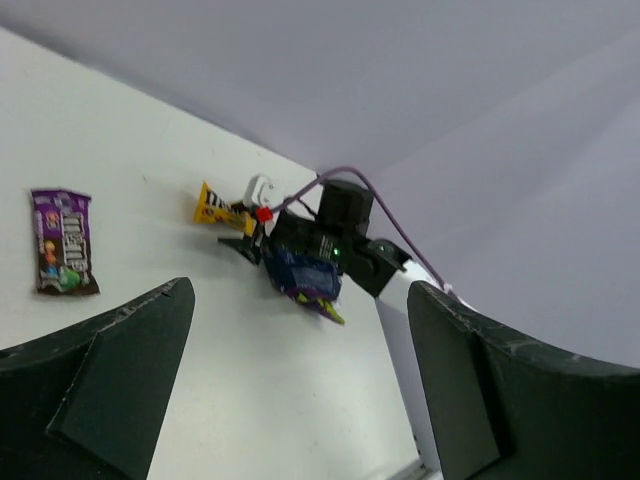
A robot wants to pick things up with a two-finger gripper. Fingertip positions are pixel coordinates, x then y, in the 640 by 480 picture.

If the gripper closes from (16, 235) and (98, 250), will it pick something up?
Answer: Yes

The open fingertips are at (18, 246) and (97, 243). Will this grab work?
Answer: Yes

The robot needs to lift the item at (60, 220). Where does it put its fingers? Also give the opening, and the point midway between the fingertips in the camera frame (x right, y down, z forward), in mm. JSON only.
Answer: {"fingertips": [[22, 240], [94, 245]], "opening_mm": 74, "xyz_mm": [-290, 0, 448]}

